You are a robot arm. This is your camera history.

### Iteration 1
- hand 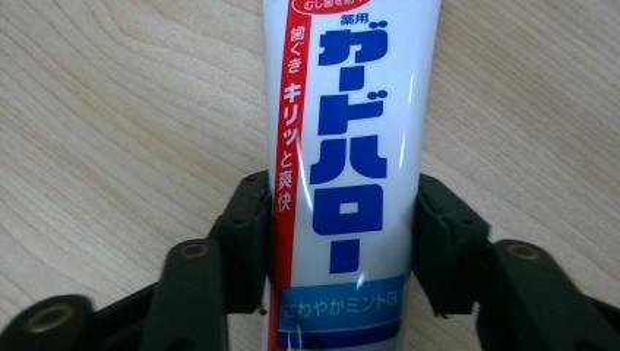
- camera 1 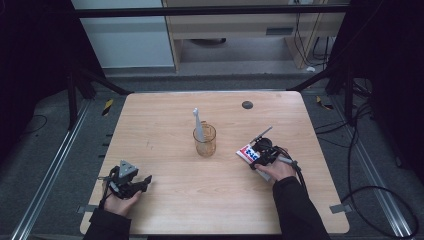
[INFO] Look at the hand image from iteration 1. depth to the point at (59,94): 11.8 cm
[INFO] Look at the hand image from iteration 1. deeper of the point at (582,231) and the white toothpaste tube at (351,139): the point at (582,231)

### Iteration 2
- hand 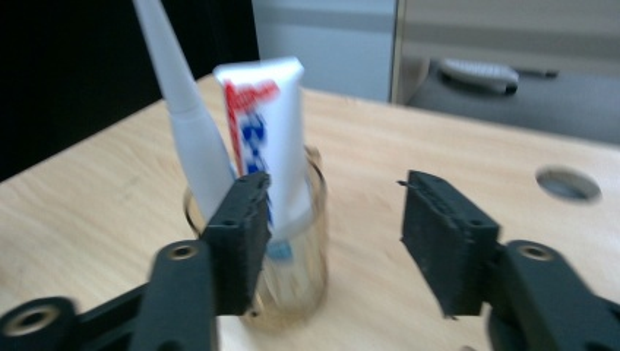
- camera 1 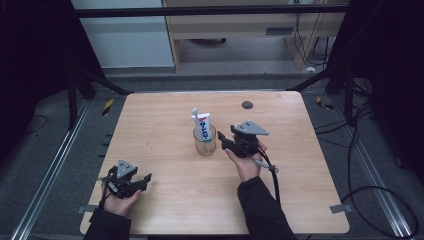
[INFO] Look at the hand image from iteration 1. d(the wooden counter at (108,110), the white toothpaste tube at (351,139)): 9.2 cm
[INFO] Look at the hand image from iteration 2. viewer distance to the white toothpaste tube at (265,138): 15.5 cm
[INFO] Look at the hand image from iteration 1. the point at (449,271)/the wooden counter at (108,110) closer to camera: the point at (449,271)
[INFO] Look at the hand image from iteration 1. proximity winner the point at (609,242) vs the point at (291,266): the point at (291,266)
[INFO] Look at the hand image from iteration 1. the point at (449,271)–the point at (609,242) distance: 8.1 cm
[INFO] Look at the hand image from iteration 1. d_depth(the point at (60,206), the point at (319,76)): 2.7 cm
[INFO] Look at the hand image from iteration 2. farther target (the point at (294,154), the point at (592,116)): the point at (592,116)
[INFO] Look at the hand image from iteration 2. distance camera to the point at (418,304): 21.9 cm
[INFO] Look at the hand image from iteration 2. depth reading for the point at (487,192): 29.6 cm
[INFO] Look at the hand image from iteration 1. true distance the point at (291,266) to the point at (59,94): 11.1 cm
